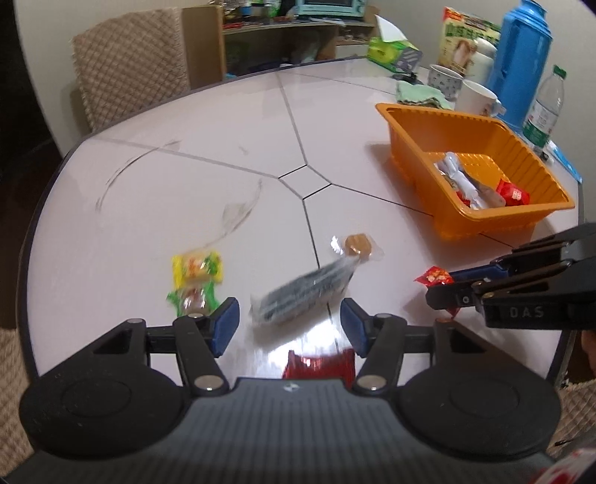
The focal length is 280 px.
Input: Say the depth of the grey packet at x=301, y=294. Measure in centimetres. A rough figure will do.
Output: 18cm
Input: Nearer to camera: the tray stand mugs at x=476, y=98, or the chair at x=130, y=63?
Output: the tray stand mugs
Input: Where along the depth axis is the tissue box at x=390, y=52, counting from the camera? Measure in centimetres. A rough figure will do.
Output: 61cm
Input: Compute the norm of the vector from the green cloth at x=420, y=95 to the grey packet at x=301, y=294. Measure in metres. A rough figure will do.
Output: 0.52m
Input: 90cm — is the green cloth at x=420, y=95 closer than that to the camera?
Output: yes
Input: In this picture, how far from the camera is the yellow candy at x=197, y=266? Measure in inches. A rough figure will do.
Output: 9in
